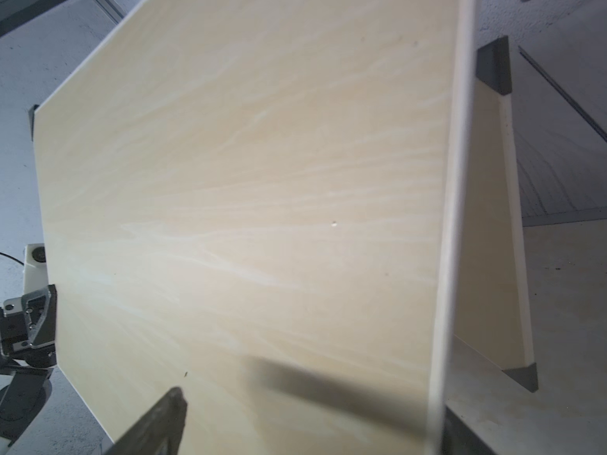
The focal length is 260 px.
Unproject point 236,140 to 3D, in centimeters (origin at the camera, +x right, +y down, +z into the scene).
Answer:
(-2.6, -3.2, 10.4)

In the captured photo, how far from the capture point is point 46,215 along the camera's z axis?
27.5cm

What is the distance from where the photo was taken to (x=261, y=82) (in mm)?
96

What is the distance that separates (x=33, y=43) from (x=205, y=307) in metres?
0.938

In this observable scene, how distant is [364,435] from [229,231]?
8.3 centimetres

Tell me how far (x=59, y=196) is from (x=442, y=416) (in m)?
0.318

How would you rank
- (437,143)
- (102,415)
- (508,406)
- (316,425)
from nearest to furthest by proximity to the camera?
1. (437,143)
2. (316,425)
3. (102,415)
4. (508,406)

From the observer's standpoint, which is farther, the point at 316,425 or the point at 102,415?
the point at 102,415

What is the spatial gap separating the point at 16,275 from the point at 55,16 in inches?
24.03

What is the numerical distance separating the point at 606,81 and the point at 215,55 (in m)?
0.441

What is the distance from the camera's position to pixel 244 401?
4.38 inches

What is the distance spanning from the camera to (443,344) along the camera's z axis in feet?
0.224

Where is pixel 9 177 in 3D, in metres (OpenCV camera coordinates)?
(-0.706, -0.112, 0.625)

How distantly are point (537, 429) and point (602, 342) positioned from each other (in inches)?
4.46

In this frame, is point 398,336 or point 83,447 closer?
point 398,336

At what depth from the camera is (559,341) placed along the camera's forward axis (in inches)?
12.08

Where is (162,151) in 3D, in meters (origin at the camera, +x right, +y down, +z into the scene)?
(-0.072, -0.036, 0.134)

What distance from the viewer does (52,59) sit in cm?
67.3

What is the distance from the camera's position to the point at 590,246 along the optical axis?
13.89 inches

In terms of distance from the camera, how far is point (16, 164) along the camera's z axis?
632mm

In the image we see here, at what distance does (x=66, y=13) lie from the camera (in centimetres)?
68.9

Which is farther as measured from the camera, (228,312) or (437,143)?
(228,312)

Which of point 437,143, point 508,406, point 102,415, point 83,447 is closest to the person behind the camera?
point 437,143
